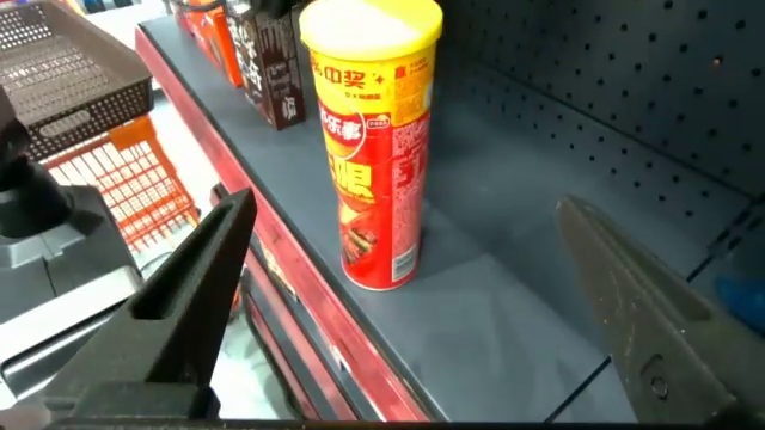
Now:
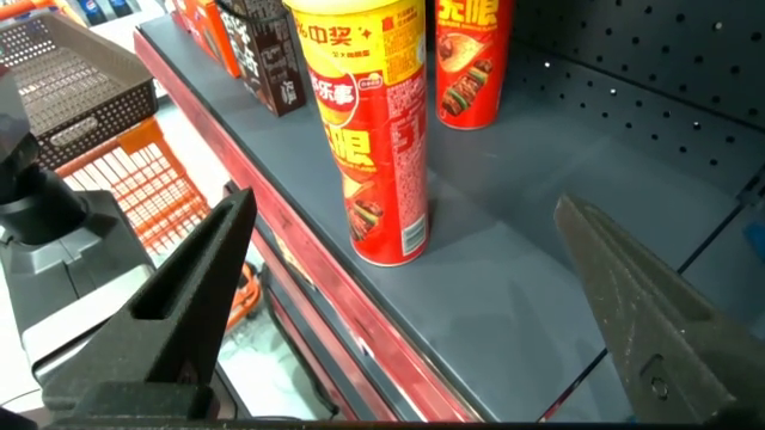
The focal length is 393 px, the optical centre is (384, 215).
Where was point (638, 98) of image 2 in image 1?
[624, 146]
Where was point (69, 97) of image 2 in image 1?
[62, 87]
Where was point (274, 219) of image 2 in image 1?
[264, 232]
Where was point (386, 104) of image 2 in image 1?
[391, 143]
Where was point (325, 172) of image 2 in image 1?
[320, 190]
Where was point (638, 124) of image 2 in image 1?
[622, 171]
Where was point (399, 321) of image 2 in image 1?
[381, 343]
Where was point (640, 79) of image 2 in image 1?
[626, 129]
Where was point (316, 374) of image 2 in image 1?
[289, 384]
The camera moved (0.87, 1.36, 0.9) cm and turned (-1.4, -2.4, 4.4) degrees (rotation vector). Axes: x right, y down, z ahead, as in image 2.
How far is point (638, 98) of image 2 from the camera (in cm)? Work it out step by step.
Same point in image 1: (624, 146)
Lens distortion: small
With the camera's turn undone = (624, 146) rotated by (1.4, 2.4, -4.4) degrees = (642, 115)
Parallax in y = 115 - 98 = 17 px
Pixels from centre = 115 - 215 = -100 px
Depth = (focal length * move down - pixels from centre * move ahead) / parallax = (393 * 1.36 - (-100) * 0.9) / 17 = (534.48 - (-90)) / 17 = 624.48 / 17 = 36.7 cm
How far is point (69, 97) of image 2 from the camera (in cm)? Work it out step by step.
Same point in image 1: (62, 87)
Lens distortion: small
With the camera's turn undone = (62, 87) rotated by (1.4, 2.4, -4.4) degrees = (78, 105)
Parallax in x = 78 - 69 = 9 px, too small to triangulate
Estimated depth ~ 80.3 cm
